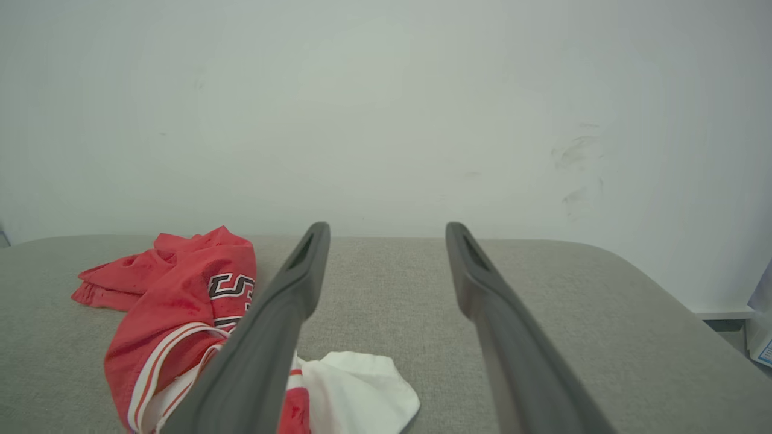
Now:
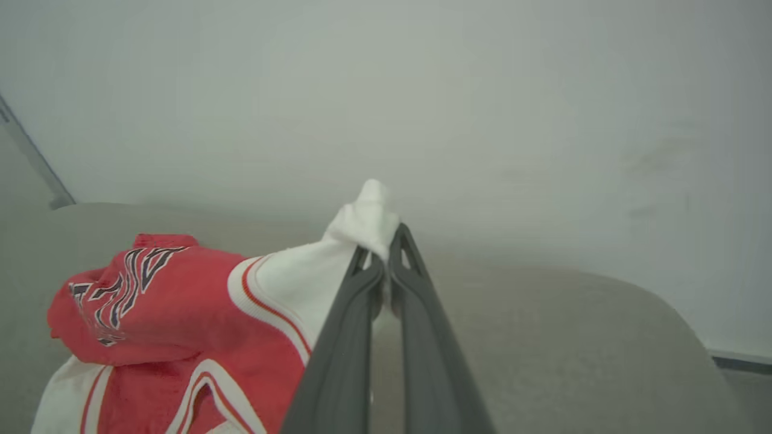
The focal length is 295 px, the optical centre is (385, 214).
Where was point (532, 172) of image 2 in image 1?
[495, 165]
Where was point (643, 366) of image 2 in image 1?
[610, 275]
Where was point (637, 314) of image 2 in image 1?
[596, 251]
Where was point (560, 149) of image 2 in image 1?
[512, 145]
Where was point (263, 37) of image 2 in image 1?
[272, 68]
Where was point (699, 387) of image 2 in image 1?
[654, 284]
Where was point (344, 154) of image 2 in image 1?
[339, 164]
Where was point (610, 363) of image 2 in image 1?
[587, 275]
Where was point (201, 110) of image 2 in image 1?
[202, 134]
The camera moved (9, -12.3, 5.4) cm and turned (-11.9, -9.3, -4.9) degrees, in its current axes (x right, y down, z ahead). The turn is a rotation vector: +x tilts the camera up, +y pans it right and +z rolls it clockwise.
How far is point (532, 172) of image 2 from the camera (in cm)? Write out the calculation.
Same point in image 1: (495, 165)
Lens distortion: small
With the camera's turn undone = (495, 165) rotated by (11.9, 9.3, 4.9) degrees = (570, 105)
Parallax in y = 105 − 172 = -67 px
Pixels from centre = 105 − 214 = -109 px
Depth = (focal length × move down − pixels from centre × move ahead) ÷ parallax = (295 × (-12.3) − (-109) × 5.4) ÷ (-67) = (-3628.5 − (-588.6)) ÷ (-67) = -3039.9 ÷ (-67) = 45.4 cm
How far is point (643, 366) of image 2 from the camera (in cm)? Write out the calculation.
Same point in image 1: (610, 275)
Lens distortion: too large to triangulate
Estimated depth ≈ 28.9 cm
